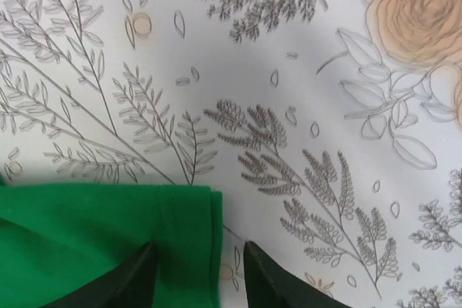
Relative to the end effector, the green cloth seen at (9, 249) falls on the left.
